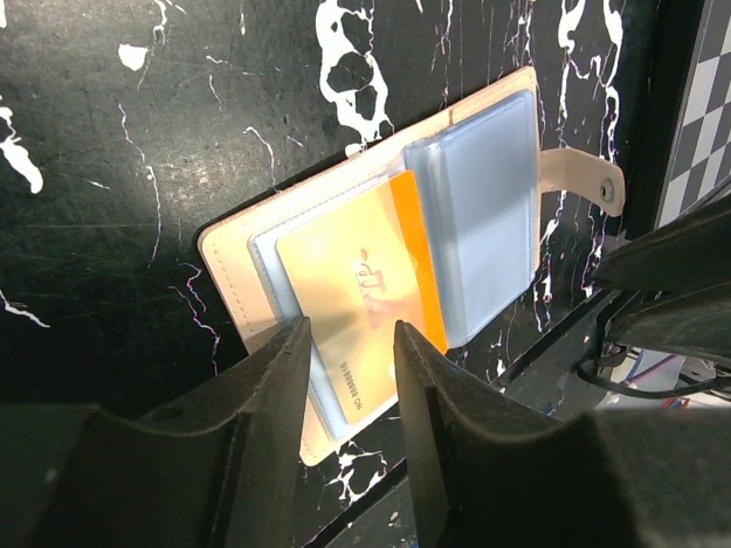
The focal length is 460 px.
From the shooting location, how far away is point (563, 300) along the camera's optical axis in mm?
300

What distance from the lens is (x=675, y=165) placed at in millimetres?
297

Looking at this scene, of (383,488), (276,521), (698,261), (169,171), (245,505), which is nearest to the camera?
(245,505)

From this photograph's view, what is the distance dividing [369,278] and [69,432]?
129mm

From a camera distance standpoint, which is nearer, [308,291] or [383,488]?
[308,291]

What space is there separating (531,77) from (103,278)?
0.18 metres

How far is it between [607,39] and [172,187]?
0.23 meters

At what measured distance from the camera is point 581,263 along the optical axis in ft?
0.98

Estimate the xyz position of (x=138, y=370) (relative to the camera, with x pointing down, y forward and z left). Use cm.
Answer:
(2.6, 12.3, 6.2)

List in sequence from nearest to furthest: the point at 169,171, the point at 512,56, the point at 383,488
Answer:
the point at 169,171, the point at 512,56, the point at 383,488

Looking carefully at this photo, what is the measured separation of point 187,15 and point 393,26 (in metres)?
0.07

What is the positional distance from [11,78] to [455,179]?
13.2 cm

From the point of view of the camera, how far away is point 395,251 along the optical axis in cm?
16.2

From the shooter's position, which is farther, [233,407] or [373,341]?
[373,341]

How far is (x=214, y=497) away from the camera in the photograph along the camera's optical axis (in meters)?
0.06

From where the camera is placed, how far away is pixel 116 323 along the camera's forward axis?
115 mm

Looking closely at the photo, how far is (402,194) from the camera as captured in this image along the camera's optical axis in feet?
0.51

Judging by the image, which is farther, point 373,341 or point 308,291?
point 373,341

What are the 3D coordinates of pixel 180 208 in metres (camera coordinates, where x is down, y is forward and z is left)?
(-0.017, 0.117, 0.048)

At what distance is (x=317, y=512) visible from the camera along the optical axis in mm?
197

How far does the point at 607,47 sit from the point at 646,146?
0.291 ft

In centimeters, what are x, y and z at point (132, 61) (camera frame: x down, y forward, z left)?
(-4.7, 10.0, 5.2)

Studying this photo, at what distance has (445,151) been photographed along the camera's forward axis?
0.534 ft
